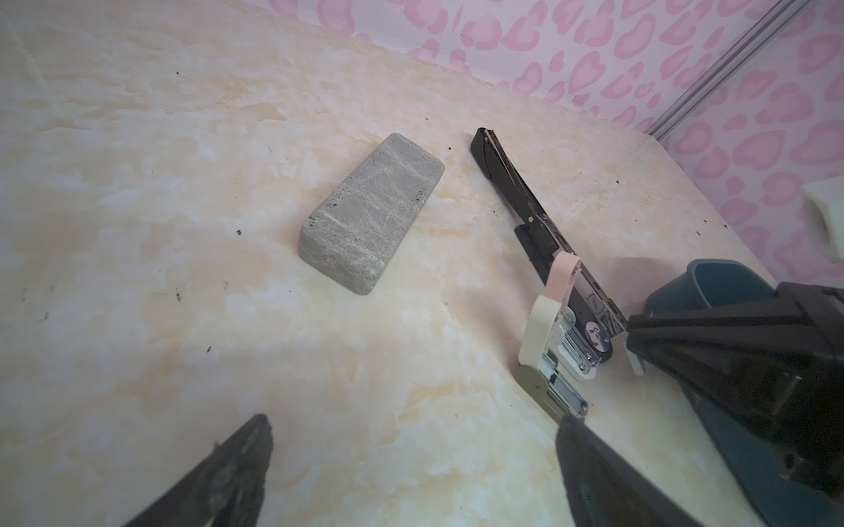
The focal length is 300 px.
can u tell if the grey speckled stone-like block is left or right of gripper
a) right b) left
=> b
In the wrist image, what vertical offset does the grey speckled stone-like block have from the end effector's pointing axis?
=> Up by 0.9 cm
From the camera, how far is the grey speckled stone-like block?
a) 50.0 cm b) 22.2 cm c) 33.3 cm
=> b
